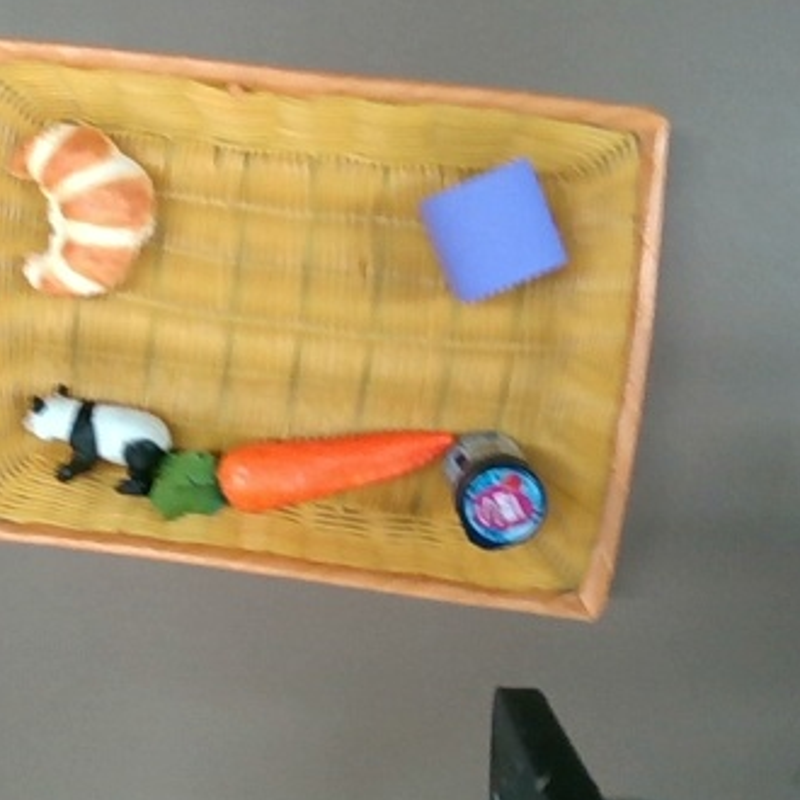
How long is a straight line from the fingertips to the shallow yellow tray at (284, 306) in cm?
Approx. 43.1 centimeters

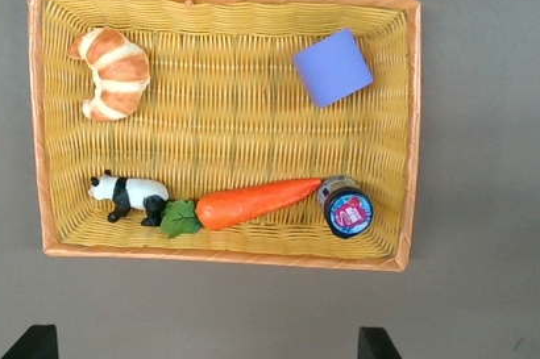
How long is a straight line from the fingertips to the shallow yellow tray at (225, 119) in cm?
Approx. 43.5 centimeters

